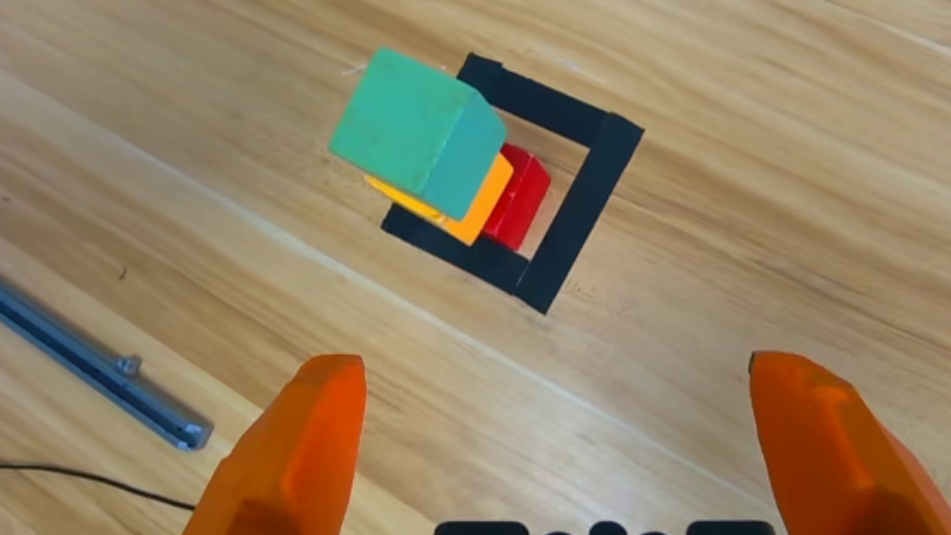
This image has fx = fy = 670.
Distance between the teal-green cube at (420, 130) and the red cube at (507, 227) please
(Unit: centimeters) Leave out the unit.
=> 9.2
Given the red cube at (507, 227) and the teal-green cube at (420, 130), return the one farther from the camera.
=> red cube
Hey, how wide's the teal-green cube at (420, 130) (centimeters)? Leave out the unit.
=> 5.2
